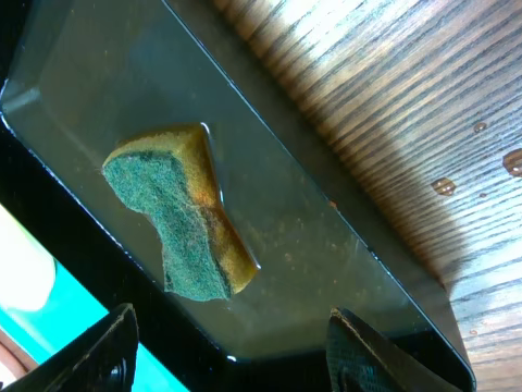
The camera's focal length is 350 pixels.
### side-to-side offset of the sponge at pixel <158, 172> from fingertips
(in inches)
1.3 left

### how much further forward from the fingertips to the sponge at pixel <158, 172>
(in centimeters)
8.1

